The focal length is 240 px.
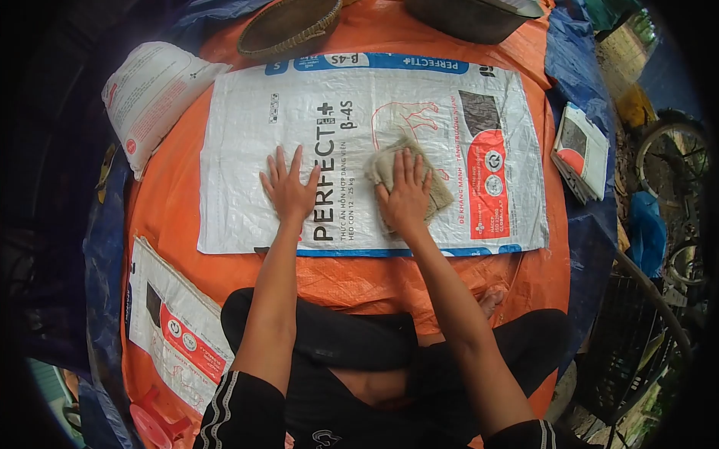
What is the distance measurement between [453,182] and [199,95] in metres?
0.771

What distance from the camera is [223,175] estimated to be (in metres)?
0.483

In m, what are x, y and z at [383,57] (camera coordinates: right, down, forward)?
(0.060, -0.414, 0.473)

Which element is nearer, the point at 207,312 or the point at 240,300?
the point at 240,300

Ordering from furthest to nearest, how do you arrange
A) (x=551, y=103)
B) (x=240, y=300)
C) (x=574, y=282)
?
(x=551, y=103)
(x=574, y=282)
(x=240, y=300)

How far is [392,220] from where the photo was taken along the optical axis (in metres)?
0.449

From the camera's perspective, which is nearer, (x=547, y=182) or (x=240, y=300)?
(x=240, y=300)

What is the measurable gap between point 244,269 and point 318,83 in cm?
47.5

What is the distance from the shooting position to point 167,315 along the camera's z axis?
43.7 centimetres

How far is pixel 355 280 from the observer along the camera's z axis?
47.3cm

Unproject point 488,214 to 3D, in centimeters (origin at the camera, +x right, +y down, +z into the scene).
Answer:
(29.3, -2.3, 47.8)

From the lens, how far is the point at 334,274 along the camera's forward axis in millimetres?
471

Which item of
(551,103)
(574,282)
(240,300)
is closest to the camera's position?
(240,300)

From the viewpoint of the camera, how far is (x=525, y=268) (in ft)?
1.485

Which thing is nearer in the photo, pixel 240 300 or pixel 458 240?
pixel 240 300

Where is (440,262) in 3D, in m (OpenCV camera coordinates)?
(0.134, 0.062, 0.368)

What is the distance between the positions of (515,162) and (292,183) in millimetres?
528

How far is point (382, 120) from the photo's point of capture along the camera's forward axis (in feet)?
1.564

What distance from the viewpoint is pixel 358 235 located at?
47.9 centimetres

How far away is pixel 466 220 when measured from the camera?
48.0 cm

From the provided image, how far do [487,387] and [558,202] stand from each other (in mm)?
533

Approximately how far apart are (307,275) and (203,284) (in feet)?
0.902

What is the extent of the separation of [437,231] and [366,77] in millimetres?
401
